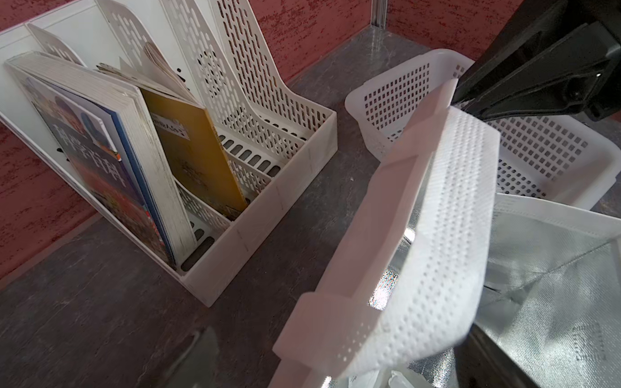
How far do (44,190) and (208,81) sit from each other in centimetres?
28.9

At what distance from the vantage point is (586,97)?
0.168 meters

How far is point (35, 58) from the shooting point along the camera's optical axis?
35.5cm

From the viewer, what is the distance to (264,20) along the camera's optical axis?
609 millimetres

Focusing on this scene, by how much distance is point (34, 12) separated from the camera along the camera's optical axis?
376 mm

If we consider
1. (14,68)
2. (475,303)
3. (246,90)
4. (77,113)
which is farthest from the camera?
(246,90)

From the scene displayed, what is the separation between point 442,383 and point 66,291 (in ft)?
1.690

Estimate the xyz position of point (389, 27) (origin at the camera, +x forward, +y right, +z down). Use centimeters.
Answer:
(86.7, 24.1, -47.3)

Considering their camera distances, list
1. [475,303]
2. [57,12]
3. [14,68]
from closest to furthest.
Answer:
1. [475,303]
2. [14,68]
3. [57,12]

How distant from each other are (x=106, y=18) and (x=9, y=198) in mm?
276

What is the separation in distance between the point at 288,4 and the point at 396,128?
0.341 m

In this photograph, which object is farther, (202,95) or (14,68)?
(202,95)

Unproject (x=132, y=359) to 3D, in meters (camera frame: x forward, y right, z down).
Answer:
(0.415, -0.218, 0.190)

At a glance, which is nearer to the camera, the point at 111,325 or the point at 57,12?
the point at 57,12

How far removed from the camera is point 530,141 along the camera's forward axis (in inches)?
19.02

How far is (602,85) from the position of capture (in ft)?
0.521

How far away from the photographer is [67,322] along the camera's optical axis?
44.8 centimetres

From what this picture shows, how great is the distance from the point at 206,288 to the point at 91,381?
0.162 meters

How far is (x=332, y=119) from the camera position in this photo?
0.504 m

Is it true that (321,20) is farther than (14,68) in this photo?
Yes

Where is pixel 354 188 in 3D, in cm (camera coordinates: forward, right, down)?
(52.6, 7.8, -1.0)

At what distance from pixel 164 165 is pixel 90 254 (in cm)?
24.0

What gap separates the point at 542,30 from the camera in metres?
0.162
